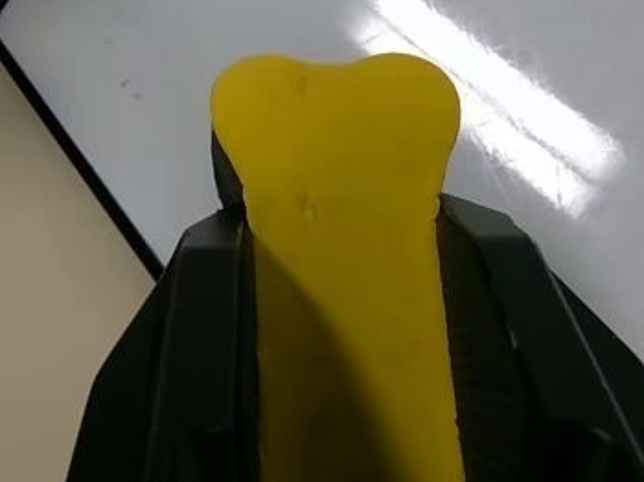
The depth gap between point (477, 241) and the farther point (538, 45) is 1.8 inches.
